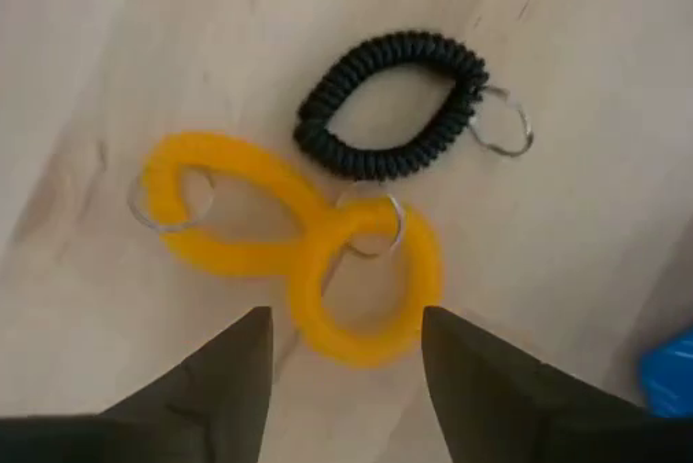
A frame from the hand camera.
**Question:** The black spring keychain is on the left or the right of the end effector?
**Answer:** Right.

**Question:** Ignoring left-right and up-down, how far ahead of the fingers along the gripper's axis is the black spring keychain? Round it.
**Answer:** About 5 cm.

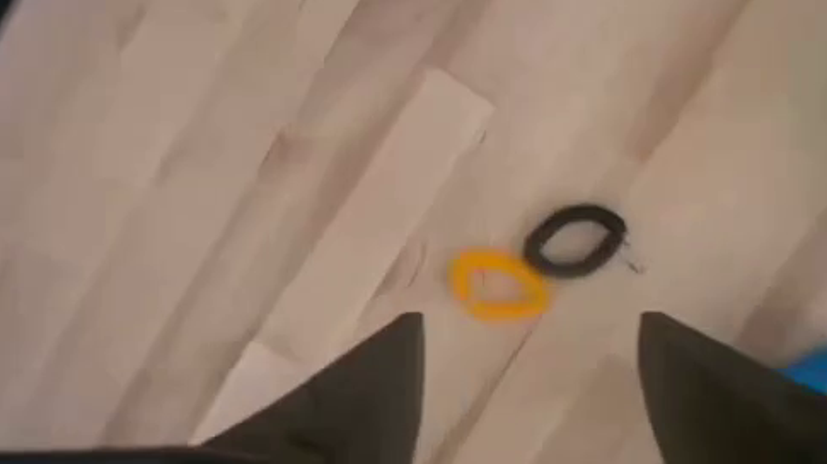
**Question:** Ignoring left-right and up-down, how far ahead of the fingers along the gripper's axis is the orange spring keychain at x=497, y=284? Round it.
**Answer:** About 20 cm.

